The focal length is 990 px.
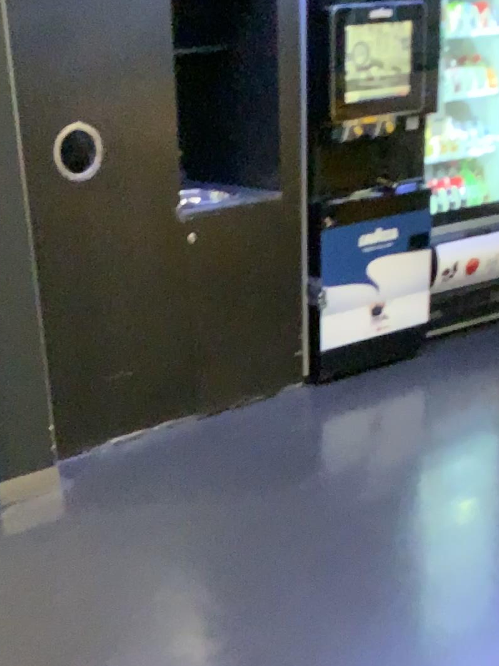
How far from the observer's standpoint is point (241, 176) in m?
4.10

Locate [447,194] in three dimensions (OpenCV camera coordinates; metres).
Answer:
(0.95, -0.66, 4.92)

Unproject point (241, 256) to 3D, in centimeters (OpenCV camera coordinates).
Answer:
(-3, -30, 399)

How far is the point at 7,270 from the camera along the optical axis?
3.24 metres

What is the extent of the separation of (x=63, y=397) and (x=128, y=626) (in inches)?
48.5

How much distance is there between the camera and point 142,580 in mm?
2811

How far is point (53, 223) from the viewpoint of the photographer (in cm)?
344

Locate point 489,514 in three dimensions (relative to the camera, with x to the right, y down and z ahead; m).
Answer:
(0.76, 0.57, 3.15)

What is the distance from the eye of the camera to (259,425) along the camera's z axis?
3912 mm

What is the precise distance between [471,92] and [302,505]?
2.61 metres

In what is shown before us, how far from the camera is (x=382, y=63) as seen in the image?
4.13m

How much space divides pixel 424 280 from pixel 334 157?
79 centimetres

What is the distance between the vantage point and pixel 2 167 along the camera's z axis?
10.1 feet

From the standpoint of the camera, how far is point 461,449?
11.9 feet

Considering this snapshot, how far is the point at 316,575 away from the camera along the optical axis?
282cm
